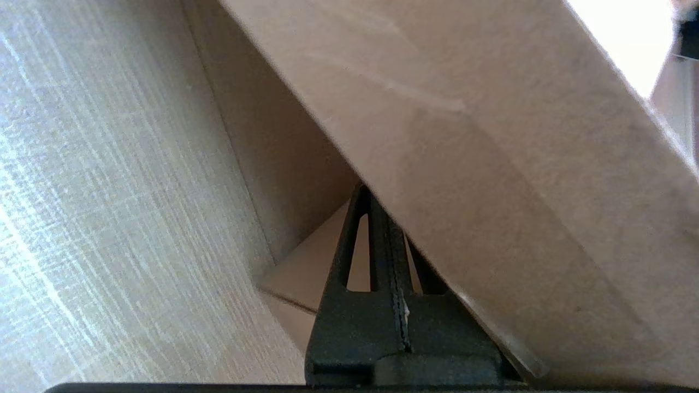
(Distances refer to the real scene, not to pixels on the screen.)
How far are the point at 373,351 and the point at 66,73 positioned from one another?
155 millimetres

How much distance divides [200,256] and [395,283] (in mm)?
118

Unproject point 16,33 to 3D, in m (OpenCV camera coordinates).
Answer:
(-0.120, -0.060, 0.127)

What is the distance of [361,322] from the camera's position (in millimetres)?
76

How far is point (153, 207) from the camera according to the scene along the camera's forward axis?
157 millimetres

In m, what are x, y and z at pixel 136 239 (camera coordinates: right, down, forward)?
(-0.092, 0.016, 0.151)

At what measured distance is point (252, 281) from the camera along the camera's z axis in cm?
18.8

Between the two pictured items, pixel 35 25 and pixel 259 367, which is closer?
pixel 35 25

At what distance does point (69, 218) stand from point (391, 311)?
130 millimetres

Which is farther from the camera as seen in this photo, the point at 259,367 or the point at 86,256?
the point at 259,367

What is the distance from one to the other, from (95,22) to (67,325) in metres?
0.120

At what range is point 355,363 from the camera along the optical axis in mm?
67

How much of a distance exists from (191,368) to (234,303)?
0.111 feet

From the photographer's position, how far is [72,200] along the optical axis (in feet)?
0.445

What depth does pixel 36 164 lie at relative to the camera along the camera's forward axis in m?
0.128

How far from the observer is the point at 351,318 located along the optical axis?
7.7 centimetres

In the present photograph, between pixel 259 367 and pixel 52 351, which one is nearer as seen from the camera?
pixel 52 351

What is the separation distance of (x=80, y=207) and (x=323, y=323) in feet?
0.390

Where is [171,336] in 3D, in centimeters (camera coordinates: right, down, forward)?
(-8.0, 6.1, 15.8)

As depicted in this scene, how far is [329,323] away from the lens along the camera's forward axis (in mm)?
77

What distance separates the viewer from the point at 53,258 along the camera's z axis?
5.11 inches
